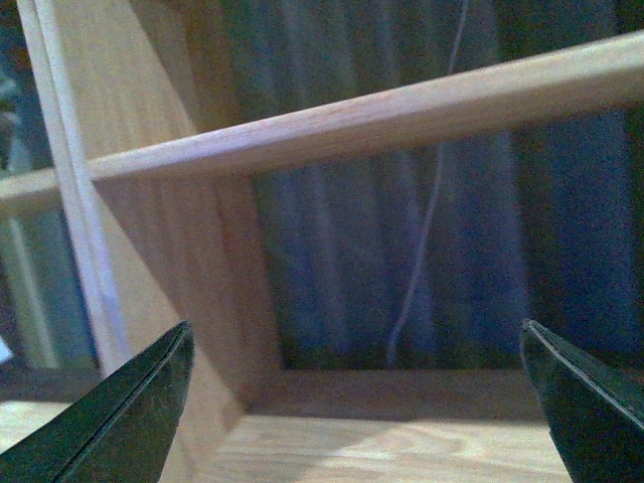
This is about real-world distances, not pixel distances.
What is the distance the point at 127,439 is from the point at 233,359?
46.7 centimetres

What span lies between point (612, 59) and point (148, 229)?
1.250 ft

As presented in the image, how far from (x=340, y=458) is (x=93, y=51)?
0.46 metres

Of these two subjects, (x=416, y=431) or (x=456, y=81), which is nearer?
(x=456, y=81)

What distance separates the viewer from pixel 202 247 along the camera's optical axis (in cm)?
48.2

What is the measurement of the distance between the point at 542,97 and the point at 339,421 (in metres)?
0.40

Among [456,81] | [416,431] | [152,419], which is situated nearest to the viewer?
[152,419]

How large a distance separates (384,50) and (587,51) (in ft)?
1.40

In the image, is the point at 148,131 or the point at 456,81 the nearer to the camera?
the point at 456,81

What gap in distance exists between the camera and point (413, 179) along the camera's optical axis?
60.0 centimetres

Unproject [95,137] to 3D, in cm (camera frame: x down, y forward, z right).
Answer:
(-9.4, 34.4, -19.6)

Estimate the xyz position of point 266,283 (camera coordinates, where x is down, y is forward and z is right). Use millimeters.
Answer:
(59, 641, -89)

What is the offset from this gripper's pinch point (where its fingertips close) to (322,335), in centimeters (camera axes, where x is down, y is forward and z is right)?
(13.2, 59.1, -0.7)

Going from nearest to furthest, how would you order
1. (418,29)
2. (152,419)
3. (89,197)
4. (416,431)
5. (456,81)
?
(152,419) < (456,81) < (89,197) < (416,431) < (418,29)

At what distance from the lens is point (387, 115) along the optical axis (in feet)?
0.83

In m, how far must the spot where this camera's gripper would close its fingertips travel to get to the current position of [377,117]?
0.19

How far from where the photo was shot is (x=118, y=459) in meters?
0.07

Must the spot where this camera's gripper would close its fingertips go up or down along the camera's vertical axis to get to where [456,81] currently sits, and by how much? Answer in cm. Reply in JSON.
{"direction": "up", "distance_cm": 11.8}

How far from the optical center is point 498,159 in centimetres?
56.0

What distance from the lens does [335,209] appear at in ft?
2.12

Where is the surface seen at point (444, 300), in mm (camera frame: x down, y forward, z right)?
(84, 618, 188)

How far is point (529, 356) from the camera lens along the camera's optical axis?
9.7 cm

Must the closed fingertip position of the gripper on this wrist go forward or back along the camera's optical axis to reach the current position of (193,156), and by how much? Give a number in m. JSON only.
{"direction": "forward", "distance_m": 0.205}

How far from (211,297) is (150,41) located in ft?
0.96

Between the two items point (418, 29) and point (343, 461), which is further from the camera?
point (418, 29)

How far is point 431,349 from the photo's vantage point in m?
0.64

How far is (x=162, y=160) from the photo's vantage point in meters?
0.31
